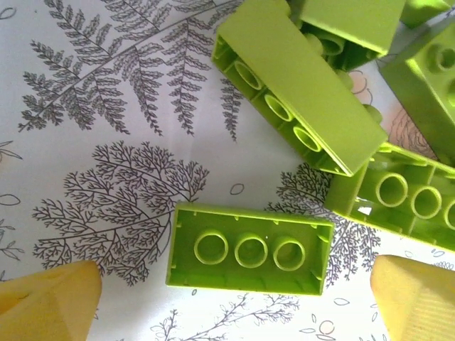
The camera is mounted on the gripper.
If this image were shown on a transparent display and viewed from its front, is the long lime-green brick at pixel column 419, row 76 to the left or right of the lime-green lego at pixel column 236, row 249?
Right.

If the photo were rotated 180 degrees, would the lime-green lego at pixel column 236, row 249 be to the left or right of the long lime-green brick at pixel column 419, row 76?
Right.

